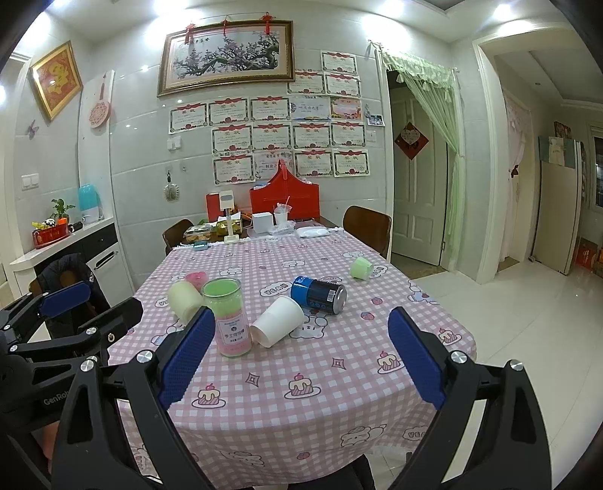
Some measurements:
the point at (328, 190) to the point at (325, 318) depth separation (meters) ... 1.13
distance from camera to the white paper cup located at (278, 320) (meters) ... 0.40
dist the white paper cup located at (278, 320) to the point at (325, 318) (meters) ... 0.12
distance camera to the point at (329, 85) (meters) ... 1.37
